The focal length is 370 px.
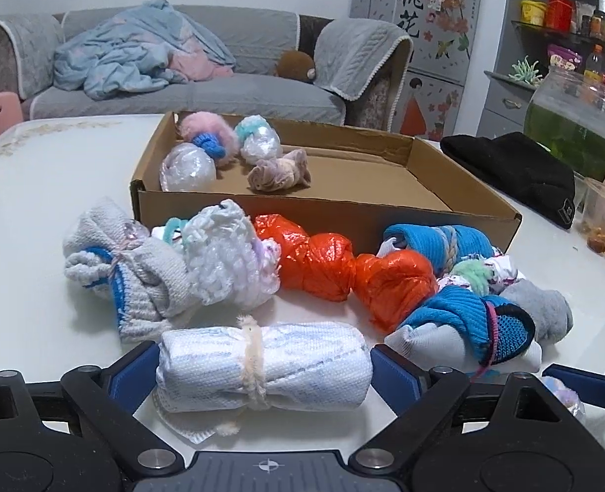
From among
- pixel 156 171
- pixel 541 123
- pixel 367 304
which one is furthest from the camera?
pixel 541 123

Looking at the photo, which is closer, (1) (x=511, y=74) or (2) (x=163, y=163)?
(2) (x=163, y=163)

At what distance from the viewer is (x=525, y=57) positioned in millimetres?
1274

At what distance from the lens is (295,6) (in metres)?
1.660

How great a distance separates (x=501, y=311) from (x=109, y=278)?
8.02 inches

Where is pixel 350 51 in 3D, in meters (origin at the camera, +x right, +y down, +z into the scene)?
(0.193, -0.728, 1.246)

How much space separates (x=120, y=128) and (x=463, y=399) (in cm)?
55.3

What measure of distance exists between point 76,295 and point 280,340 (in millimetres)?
139

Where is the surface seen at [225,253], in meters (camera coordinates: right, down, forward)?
(-0.035, 0.003, 0.165)

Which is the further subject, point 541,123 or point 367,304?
point 541,123

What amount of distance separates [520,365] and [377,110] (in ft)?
4.505

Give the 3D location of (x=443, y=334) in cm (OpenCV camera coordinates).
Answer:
(6.7, 4.1, 16.2)

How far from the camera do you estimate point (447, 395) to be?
85 millimetres

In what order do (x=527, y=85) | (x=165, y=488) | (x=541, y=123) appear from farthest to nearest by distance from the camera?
1. (x=527, y=85)
2. (x=541, y=123)
3. (x=165, y=488)

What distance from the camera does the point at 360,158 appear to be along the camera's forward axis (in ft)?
1.560

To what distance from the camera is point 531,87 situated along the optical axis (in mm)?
1210

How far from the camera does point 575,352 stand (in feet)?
0.730

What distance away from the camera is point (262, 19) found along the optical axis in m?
1.566

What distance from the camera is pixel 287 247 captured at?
21.8cm

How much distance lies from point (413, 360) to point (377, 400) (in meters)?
0.030

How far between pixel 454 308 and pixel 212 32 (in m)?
1.778

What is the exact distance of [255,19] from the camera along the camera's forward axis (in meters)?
1.557

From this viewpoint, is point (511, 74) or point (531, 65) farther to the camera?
point (511, 74)
